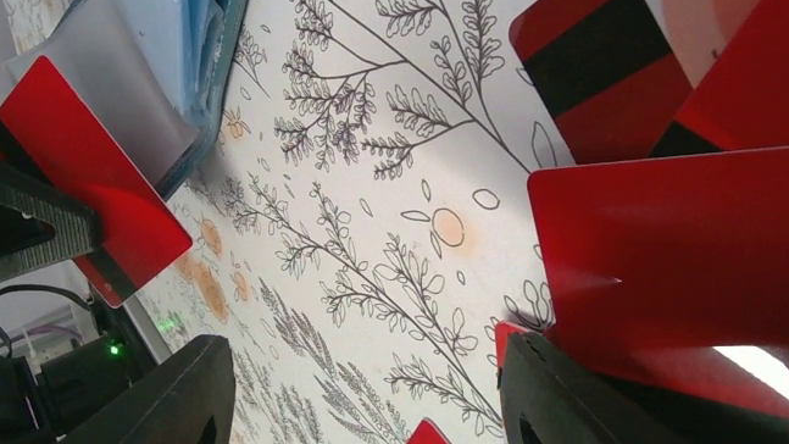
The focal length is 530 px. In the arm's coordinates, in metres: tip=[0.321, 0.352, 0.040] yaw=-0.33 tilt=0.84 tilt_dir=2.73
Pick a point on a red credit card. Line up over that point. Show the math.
Red credit card: pixel (46, 134)
Spot straight below the gripper: (479, 296)
Error right in the image ≈ -0.158 m
Error up in the image ≈ 0.014 m
Image right, in the arm's axes = (cos(yaw), sin(yaw)) = (cos(-0.33), sin(-0.33)) = (0.946, -0.324)
Image up, in the arm's axes = (-sin(yaw), cos(yaw)) = (0.324, 0.946)
Move = error right × image right + error up × image up = -0.158 × (0.946, -0.324) + 0.014 × (0.324, 0.946) = (-0.145, 0.064) m
Target = tip + move = (0.321, 0.352) + (-0.145, 0.064) = (0.176, 0.416) m
Distance to move = √((-0.145)² + 0.064²) = 0.158 m
Lined up before moving (within 0.02 m)? 0.158 ≥ 0.02, so no
